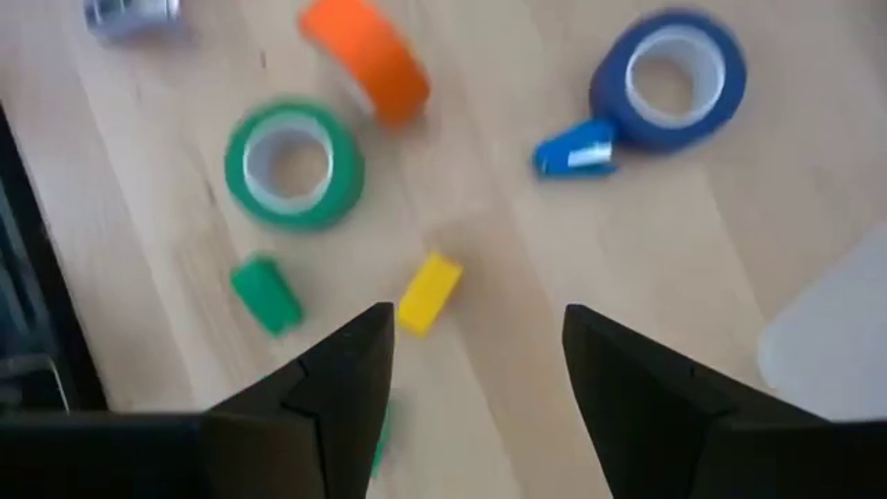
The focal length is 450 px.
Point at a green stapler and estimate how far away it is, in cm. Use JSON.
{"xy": [264, 294], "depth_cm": 21.4}
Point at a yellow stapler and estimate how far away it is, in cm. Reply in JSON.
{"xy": [430, 291], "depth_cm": 20.9}
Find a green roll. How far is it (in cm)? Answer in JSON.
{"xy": [294, 164], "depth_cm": 23.1}
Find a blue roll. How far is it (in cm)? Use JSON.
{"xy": [670, 82], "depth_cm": 22.1}
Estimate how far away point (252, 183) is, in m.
0.21
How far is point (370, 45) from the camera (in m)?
0.17
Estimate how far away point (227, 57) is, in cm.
23.5
